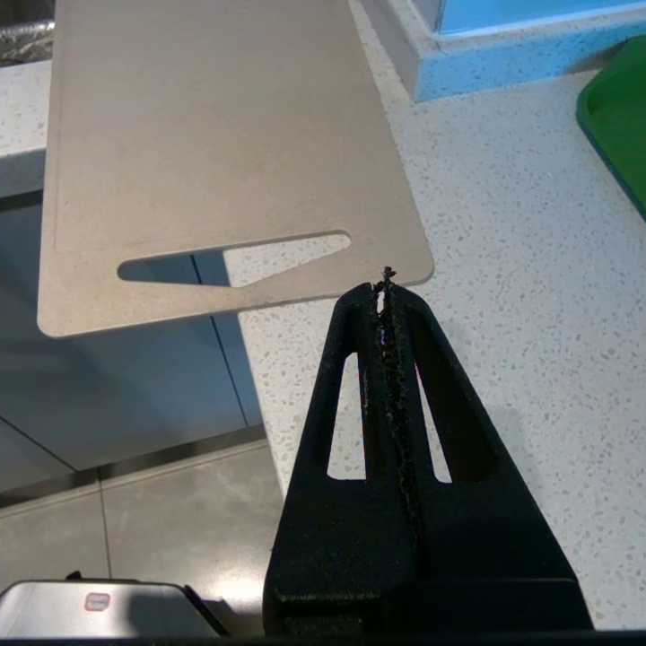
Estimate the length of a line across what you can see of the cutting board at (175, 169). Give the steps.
Actual span ≈ 25.5 cm
Edge pixels: (46, 169), (404, 169)
Span in the image = 404 - 46 = 358 px
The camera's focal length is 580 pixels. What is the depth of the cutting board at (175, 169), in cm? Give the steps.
Distance = focal length × actual span / span in the image = 580 × 25.5 / 358 = 41.3 cm
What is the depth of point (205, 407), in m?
0.960
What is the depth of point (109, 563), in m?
1.070
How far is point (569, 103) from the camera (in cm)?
46.2
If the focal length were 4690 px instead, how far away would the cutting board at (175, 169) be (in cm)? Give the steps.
Distance = focal length × actual span / span in the image = 4690 × 25.5 / 358 = 334.1 cm
